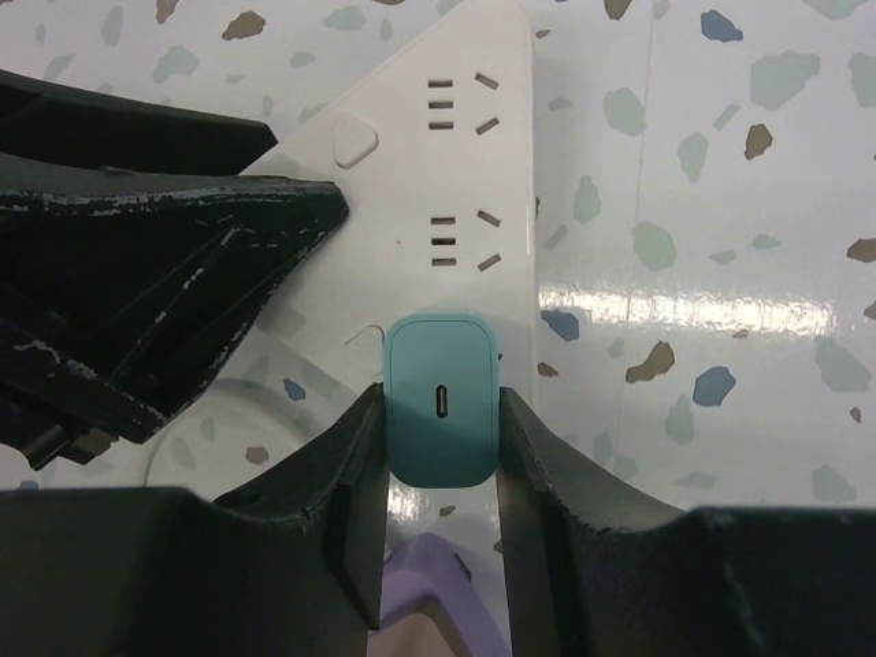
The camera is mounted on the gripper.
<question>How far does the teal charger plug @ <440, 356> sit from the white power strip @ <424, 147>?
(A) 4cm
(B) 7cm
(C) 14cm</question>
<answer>(B)</answer>
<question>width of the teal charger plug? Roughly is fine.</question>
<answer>3cm.</answer>
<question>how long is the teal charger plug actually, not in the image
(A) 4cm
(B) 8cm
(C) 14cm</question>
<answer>(A)</answer>
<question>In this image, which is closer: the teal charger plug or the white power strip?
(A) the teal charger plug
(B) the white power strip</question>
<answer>(A)</answer>
